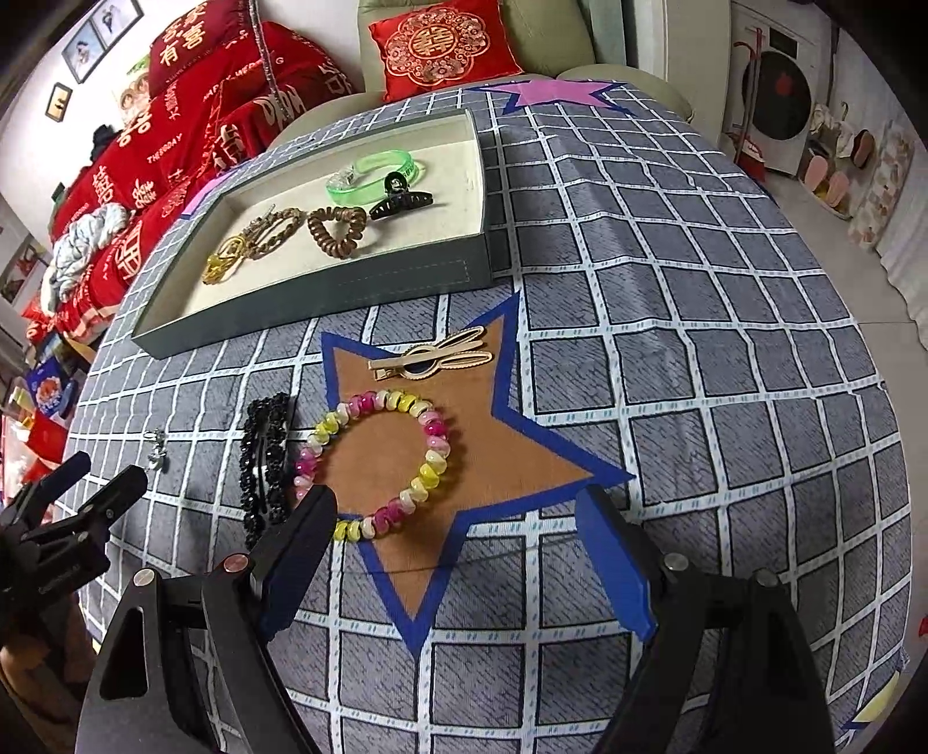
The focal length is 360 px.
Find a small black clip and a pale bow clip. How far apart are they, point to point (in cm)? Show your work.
Small black clip: pixel (401, 200), depth: about 21.3 cm
Pale bow clip: pixel (456, 352), depth: about 16.4 cm
Offset across the image: about 11.8 cm
Depth offset = 21.3 - 16.4 = 4.9 cm
Distance = sqrt(offset across the image^2 + depth offset^2) = sqrt(11.8^2 + 4.9^2) = 12.8 cm
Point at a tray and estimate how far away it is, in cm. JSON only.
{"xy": [433, 250], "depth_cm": 15.4}
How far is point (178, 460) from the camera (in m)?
0.174
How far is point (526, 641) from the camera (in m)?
0.104
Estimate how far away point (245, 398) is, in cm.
18.1
